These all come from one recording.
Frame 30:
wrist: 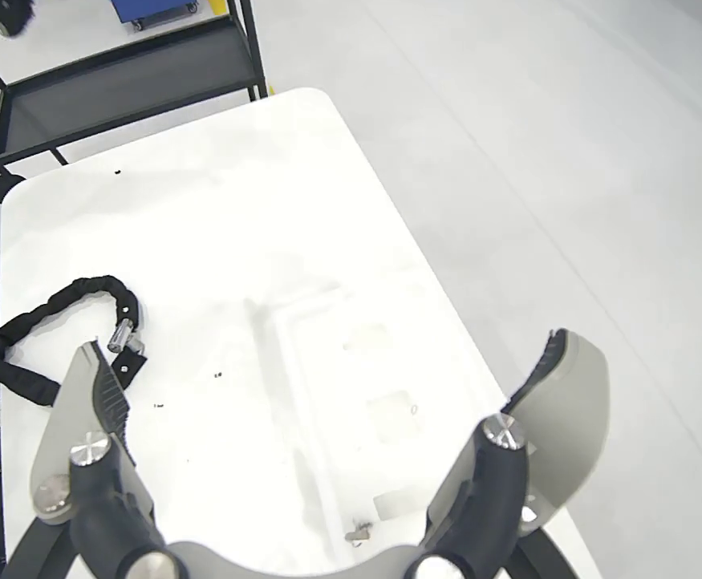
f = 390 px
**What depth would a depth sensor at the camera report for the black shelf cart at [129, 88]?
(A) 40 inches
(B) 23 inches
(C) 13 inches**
(A) 40 inches

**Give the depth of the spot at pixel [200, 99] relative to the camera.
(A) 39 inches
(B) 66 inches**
(A) 39 inches

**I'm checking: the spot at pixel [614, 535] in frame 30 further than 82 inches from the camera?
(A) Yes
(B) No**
(B) No

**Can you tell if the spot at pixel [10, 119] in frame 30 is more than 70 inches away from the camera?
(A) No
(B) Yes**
(A) No

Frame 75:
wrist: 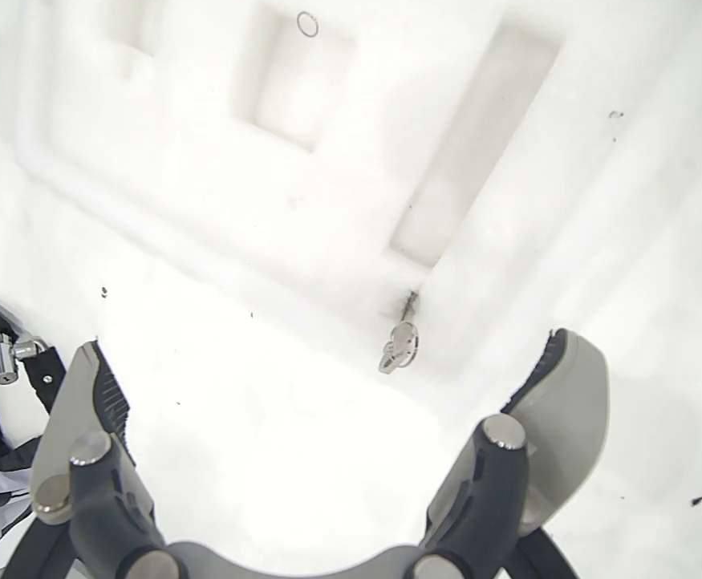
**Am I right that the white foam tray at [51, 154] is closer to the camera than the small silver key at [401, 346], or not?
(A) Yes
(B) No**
(B) No

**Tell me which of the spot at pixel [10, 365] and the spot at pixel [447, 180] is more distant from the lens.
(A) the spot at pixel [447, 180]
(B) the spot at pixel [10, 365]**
(B) the spot at pixel [10, 365]

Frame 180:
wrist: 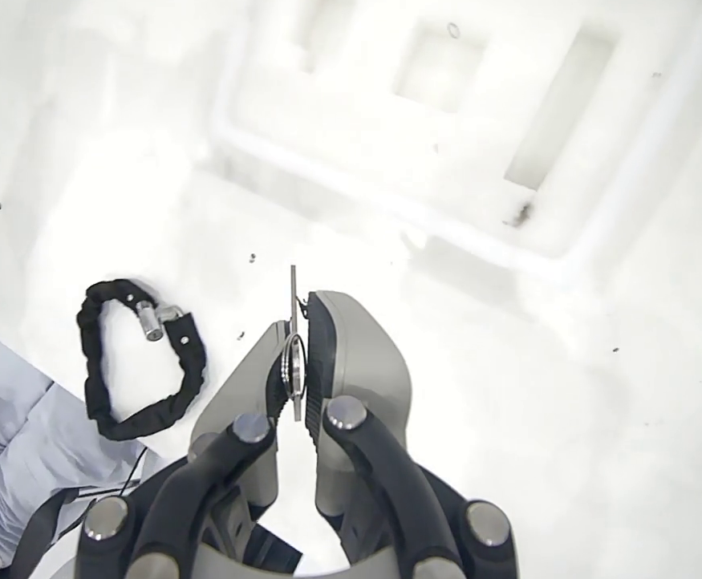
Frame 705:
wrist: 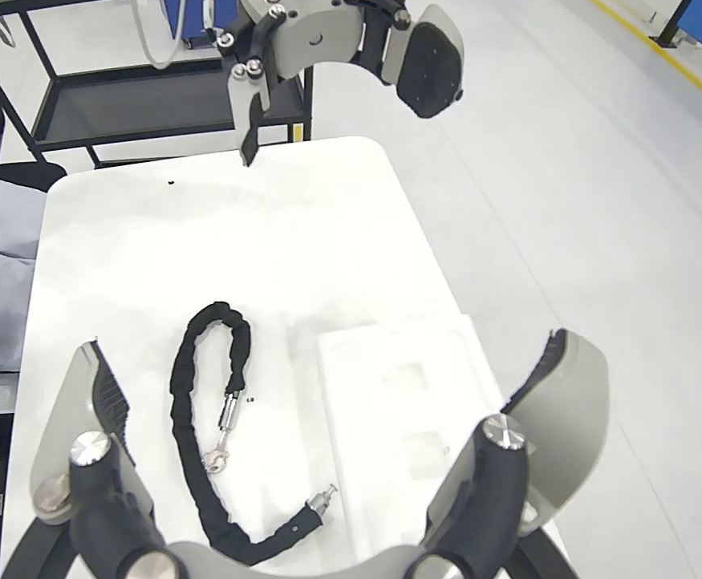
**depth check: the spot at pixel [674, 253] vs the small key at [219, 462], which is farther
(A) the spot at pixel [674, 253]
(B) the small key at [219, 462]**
(A) the spot at pixel [674, 253]

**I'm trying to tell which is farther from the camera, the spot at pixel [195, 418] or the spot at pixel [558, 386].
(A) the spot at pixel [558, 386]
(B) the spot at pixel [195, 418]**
(B) the spot at pixel [195, 418]

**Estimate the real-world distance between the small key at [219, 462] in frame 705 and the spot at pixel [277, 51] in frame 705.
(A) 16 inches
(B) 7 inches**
(A) 16 inches

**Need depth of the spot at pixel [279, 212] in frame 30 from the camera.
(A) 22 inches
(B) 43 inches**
(A) 22 inches

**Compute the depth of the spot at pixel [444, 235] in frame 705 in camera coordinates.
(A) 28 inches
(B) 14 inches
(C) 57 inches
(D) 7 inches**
(C) 57 inches

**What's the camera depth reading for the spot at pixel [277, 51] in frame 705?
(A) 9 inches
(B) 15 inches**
(A) 9 inches

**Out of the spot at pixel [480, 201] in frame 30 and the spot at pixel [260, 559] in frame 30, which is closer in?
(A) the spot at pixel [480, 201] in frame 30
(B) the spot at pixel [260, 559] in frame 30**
(B) the spot at pixel [260, 559] in frame 30

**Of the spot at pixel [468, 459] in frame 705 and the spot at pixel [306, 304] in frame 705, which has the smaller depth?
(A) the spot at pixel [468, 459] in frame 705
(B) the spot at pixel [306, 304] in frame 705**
(A) the spot at pixel [468, 459] in frame 705

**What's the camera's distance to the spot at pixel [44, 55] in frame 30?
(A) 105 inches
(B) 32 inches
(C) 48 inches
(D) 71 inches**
(D) 71 inches

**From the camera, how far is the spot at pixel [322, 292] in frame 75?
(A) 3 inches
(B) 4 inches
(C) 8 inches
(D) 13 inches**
(C) 8 inches

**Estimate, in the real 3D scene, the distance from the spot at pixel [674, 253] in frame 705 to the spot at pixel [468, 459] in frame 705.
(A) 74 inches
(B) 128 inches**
(A) 74 inches

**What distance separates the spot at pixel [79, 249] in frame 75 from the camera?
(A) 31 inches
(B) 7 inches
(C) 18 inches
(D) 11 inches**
(D) 11 inches

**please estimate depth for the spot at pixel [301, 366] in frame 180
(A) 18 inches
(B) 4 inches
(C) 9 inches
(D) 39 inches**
(B) 4 inches

